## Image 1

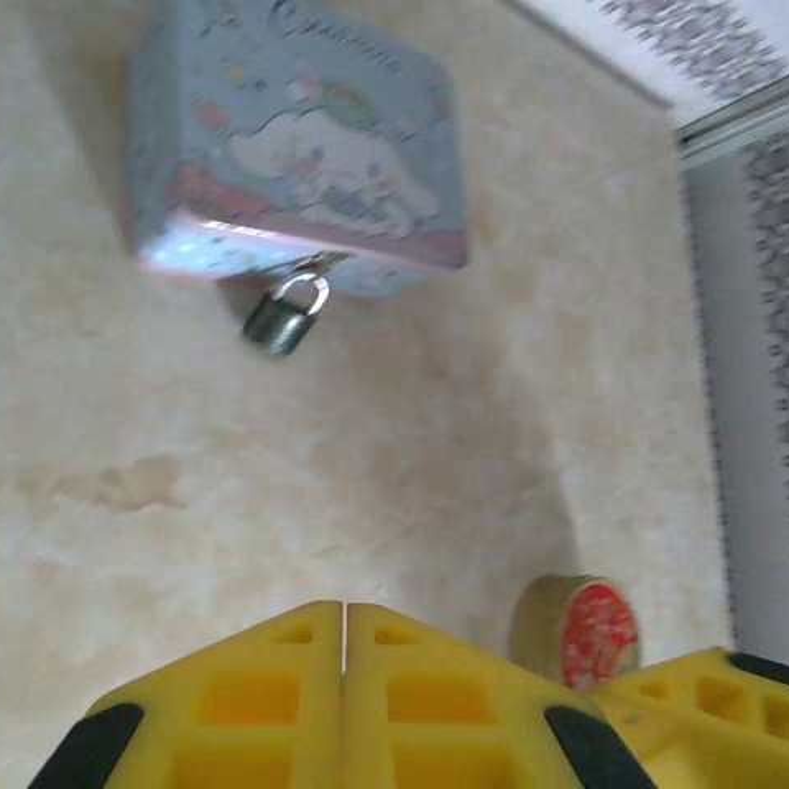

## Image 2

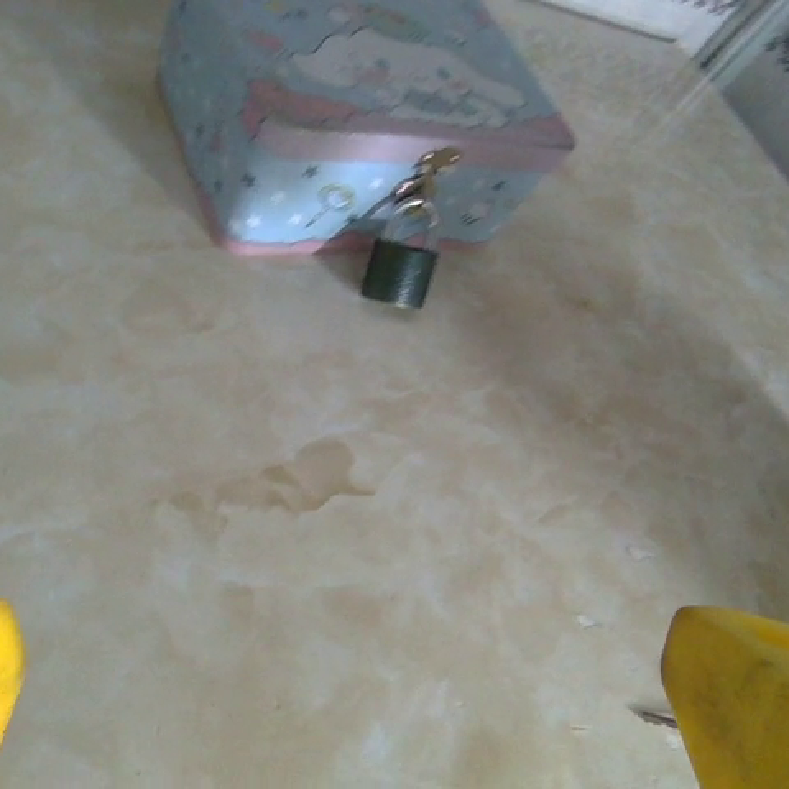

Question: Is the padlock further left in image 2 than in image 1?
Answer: No.

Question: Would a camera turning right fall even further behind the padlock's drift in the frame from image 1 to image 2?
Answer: No.

